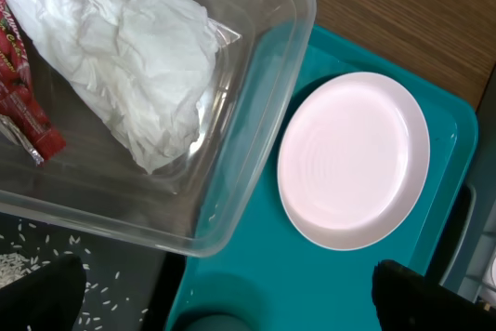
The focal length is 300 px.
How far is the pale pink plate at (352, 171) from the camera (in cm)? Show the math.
Physical span ≈ 19.1 cm
Opposite edges: (353, 73), (353, 248)
Span in the image = 248 - 73 = 175 px
Depth = focal length × physical span / span in the image = 300 × 19.1 / 175 = 32.7 cm
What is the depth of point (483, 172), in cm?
35.5
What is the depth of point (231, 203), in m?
0.196
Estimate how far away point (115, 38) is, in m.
0.211
